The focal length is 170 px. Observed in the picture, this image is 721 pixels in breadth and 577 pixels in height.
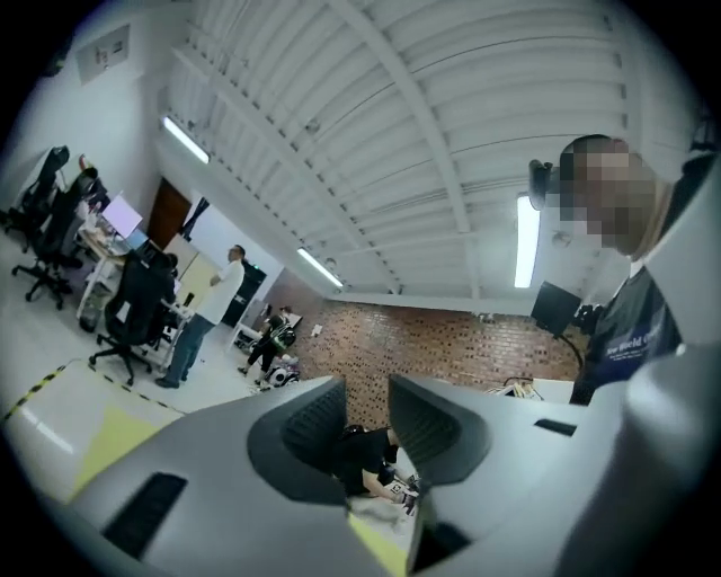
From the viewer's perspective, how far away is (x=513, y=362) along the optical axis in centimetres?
168.8

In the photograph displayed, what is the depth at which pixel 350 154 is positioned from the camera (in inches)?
61.55

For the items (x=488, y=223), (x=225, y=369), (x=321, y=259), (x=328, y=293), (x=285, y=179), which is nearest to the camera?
(x=488, y=223)

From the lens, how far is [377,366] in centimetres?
281.8

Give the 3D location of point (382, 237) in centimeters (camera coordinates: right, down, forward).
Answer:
(27.9, -81.0, 251.9)

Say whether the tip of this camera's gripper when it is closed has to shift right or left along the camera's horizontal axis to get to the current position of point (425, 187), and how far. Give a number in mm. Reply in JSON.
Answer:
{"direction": "right", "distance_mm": 642}

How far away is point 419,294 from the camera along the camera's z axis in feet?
10.604

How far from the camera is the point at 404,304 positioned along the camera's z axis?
3216mm

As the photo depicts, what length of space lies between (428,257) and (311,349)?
11.136ft

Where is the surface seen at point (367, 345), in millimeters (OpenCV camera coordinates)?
(71, 1069, 3199)

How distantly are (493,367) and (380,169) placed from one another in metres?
2.796

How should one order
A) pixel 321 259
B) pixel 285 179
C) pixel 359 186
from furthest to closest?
pixel 321 259 → pixel 285 179 → pixel 359 186

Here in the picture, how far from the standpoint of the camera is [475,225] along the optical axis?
67.14 inches

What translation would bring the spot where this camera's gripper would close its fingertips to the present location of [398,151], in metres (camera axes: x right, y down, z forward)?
(0.324, -1.407, 1.263)

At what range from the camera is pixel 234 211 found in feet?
9.404

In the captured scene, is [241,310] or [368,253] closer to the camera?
[368,253]

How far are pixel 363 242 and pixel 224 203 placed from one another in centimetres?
306.1

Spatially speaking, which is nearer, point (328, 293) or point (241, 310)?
point (328, 293)

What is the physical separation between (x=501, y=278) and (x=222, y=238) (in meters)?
8.619

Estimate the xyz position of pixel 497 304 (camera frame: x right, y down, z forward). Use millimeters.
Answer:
(2022, 222, 2199)

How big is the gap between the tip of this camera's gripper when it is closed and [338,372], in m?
3.515

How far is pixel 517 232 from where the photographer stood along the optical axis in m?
1.127

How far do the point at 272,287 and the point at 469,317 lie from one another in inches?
354.81

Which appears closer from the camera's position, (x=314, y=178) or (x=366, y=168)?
(x=366, y=168)

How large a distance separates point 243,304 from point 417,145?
924.5cm

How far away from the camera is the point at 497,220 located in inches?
59.67

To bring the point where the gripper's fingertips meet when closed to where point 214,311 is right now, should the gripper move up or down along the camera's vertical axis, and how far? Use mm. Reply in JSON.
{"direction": "down", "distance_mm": 182}
